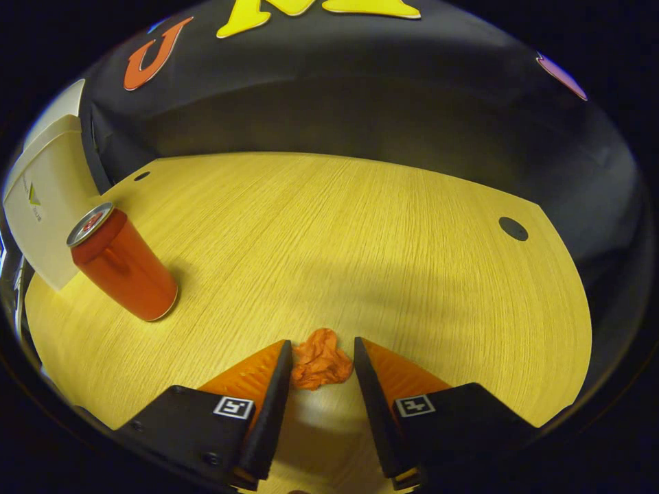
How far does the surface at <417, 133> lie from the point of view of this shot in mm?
That's 292 mm.
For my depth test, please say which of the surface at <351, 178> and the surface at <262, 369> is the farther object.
the surface at <351, 178>
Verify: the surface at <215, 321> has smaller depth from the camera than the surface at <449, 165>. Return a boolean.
true
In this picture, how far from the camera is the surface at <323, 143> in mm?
Looks like 362 mm.
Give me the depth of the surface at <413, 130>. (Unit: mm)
290 mm or so.
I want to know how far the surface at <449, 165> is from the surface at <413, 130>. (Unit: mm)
Roughly 97 mm in a straight line.
